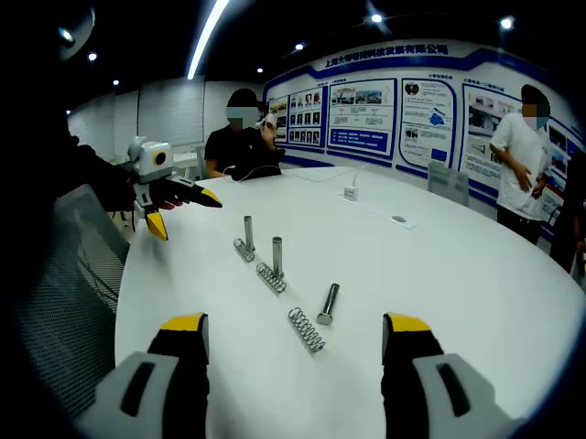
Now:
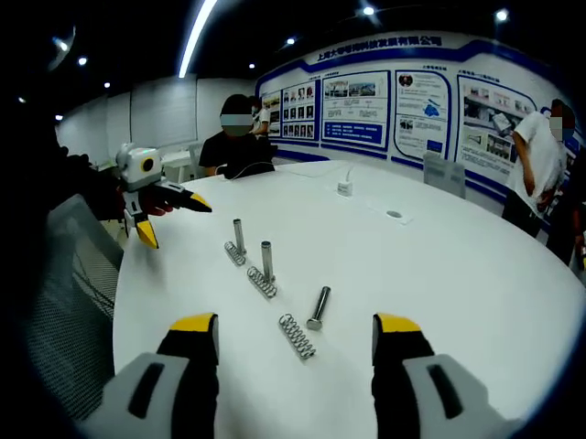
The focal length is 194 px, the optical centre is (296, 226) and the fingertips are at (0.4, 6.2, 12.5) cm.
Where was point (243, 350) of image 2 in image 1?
[249, 344]
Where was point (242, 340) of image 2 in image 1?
[248, 334]
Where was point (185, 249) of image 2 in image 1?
[193, 243]
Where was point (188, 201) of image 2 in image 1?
[198, 196]
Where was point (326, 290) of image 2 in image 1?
[335, 287]
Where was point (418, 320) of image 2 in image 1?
[425, 319]
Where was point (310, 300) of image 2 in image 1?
[320, 295]
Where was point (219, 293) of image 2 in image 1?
[226, 288]
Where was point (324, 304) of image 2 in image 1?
[334, 299]
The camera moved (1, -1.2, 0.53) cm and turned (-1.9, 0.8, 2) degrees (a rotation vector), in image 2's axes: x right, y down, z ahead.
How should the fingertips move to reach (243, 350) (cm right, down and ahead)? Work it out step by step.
Match in image 1: (249, 344)
Lens distortion: too large to triangulate
Estimated depth ≈ 15.4 cm
Right of the camera ≈ -5.1 cm
Down from the camera ≈ 12.0 cm
From the fingertips = (right, down, depth) - fingertips = (-5.1, 12.0, 15.4) - (0.4, 6.2, 12.5) = (-5.5, 5.8, 2.9) cm
Between the fingers? no
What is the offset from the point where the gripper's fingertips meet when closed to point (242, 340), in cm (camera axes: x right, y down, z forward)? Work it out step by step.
Match in image 1: (248, 334)
Lens distortion: too large to triangulate
Estimated depth ≈ 16.4 cm
Right of the camera ≈ -5.4 cm
Down from the camera ≈ 11.4 cm
From the fingertips = (right, down, depth) - fingertips = (-5.4, 11.4, 16.4) - (0.4, 6.2, 12.5) = (-5.8, 5.2, 3.9) cm
Between the fingers? no
